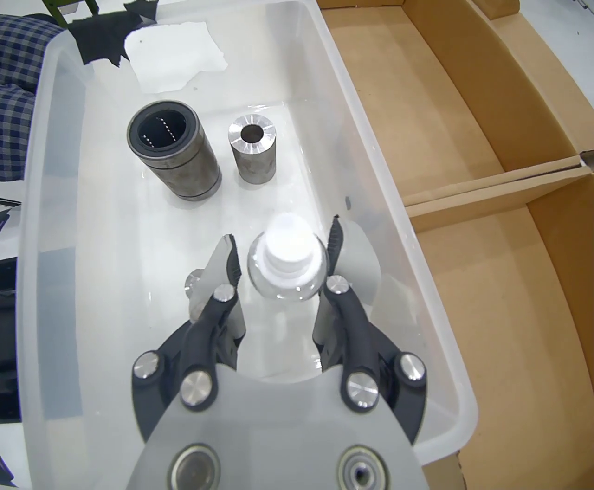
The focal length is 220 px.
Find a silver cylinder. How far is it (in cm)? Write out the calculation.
Pixel: (165, 133)
Opposite edges: (154, 173), (202, 126)
Span in the image = √((202 - 154)² + (173 - 126)²) = 67 px
Real span ≈ 4.9 cm
Depth = focal length × real span / span in the image = 220 × 4.9 / 67 = 16.1 cm
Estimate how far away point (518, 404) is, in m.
0.174
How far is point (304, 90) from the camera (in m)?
0.200
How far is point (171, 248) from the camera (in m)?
0.201
